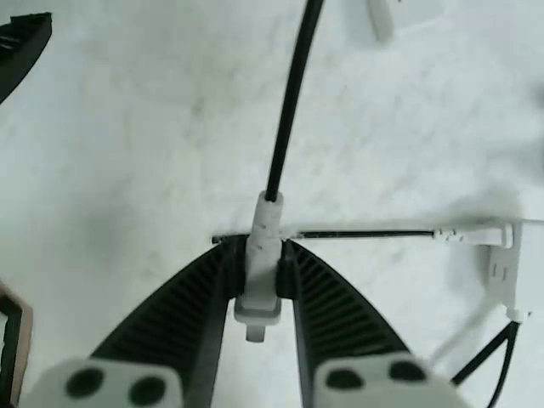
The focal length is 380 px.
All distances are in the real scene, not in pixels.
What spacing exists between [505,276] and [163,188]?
0.204 metres

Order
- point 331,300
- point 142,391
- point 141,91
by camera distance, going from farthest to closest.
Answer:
1. point 141,91
2. point 331,300
3. point 142,391

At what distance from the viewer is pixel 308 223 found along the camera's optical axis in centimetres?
22.6

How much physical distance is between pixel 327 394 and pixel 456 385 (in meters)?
0.204

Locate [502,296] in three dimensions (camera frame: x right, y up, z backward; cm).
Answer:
(13.0, -5.3, -22.4)

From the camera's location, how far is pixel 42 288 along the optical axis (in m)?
0.224

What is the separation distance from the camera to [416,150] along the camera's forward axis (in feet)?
0.736

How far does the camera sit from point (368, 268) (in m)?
0.228

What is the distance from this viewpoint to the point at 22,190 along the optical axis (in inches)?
8.65

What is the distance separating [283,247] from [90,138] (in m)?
0.149

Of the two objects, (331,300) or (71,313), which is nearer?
(331,300)

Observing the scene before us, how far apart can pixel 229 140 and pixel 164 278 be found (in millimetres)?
89

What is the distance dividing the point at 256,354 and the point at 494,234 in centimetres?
15.7

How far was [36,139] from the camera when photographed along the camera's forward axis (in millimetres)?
218

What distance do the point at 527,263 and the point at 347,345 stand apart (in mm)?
179

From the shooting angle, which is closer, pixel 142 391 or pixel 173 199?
pixel 142 391

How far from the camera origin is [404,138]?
224mm

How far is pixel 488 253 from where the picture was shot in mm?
230

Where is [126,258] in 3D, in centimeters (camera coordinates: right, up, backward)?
(-8.9, -3.2, -22.4)

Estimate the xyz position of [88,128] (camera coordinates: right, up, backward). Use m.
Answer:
(-0.108, 0.043, -0.218)

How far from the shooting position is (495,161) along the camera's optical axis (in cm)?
22.6

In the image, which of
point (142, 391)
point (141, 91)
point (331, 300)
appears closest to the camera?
point (142, 391)

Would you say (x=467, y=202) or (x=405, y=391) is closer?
(x=405, y=391)
